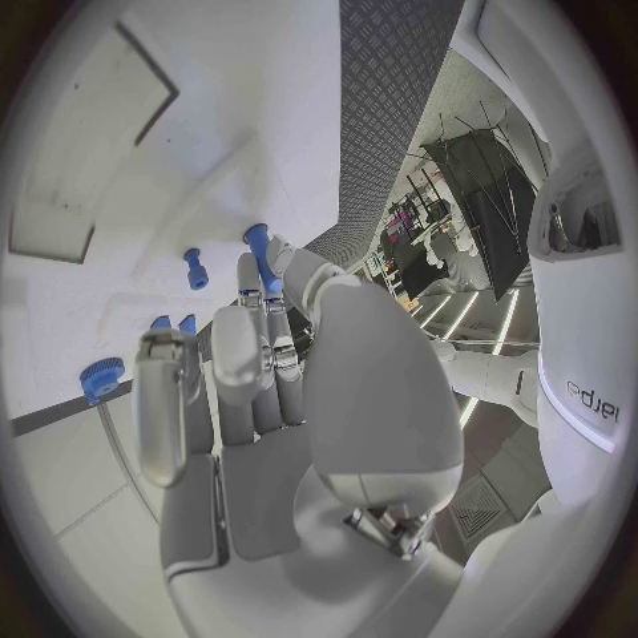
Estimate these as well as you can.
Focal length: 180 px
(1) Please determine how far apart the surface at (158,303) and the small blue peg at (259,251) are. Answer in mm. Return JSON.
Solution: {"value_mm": 102}
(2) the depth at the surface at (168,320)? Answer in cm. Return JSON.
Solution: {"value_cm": 14.3}
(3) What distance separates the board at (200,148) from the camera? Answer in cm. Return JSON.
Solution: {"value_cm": 5.7}
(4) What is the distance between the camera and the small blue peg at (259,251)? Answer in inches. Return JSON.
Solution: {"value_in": 4.9}
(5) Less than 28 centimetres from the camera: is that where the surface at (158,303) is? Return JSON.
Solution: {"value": true}
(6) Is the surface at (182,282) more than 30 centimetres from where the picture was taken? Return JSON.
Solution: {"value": false}
